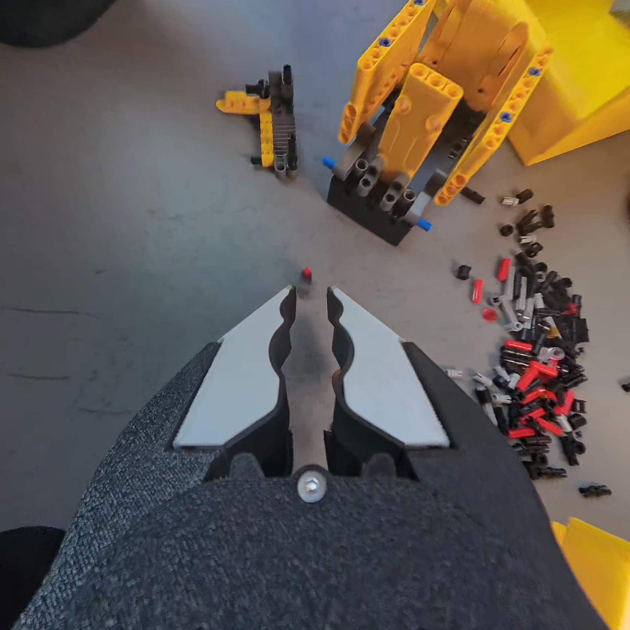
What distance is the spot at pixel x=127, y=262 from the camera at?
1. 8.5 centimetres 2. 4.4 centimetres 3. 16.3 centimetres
3.
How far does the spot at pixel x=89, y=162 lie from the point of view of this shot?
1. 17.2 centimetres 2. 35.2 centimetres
1.
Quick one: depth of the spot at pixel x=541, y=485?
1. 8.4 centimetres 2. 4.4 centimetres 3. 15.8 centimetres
3.
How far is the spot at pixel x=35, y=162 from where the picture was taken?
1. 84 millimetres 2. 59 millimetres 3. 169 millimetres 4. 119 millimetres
3.
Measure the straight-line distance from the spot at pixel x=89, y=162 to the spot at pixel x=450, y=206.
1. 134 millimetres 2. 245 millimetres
2.
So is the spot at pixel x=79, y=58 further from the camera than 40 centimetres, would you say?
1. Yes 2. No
2.
